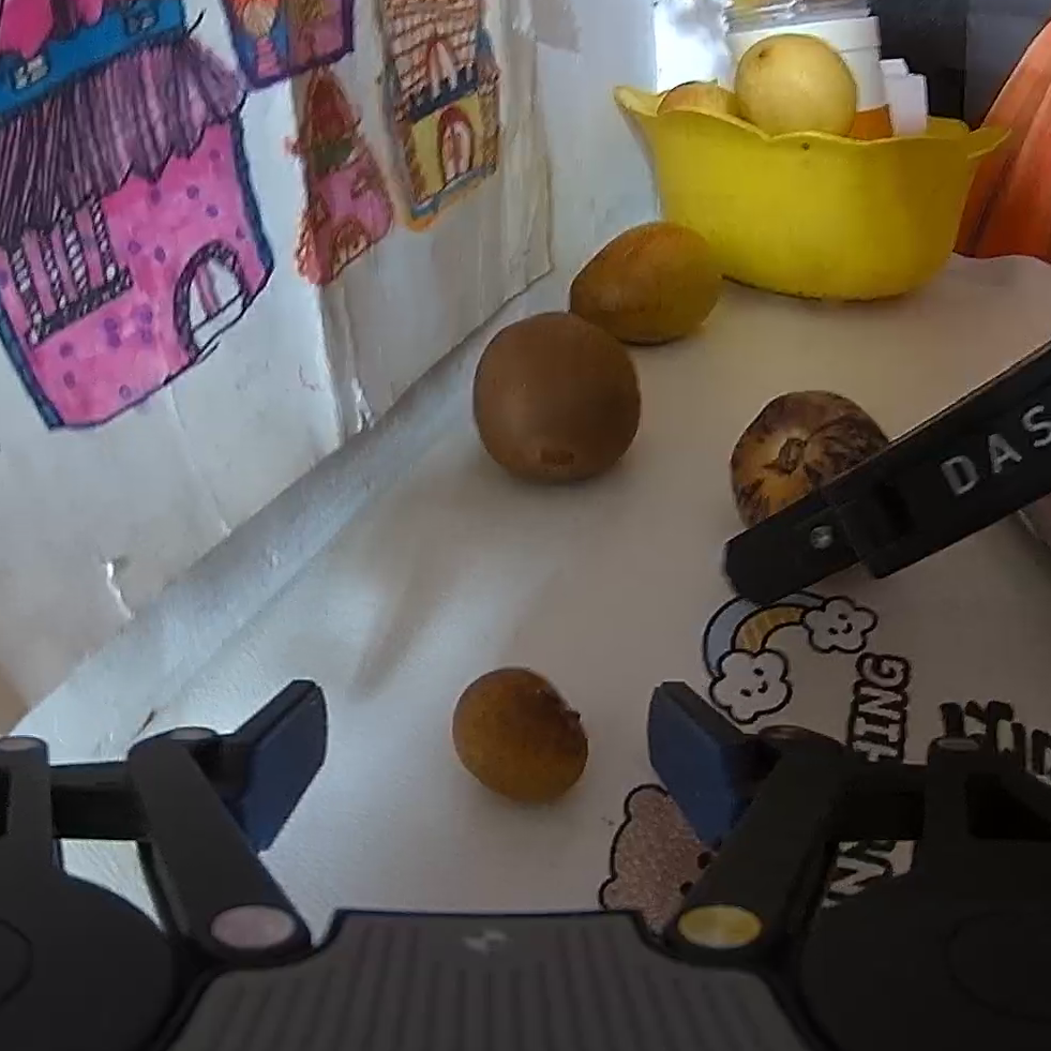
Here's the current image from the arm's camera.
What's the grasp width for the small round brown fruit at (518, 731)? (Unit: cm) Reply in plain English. The estimated width of the small round brown fruit at (518, 731) is 3.0 centimeters.
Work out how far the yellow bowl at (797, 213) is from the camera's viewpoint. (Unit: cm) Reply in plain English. Seen from the camera, the yellow bowl at (797, 213) lies at a depth of 33.8 centimeters.
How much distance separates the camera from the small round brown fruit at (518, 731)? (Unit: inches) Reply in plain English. From the viewpoint of this photo, the small round brown fruit at (518, 731) is 6.0 inches away.
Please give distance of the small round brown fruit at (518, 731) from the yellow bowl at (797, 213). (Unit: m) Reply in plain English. The yellow bowl at (797, 213) lies at a distance from the small round brown fruit at (518, 731) of about 0.296 meters.
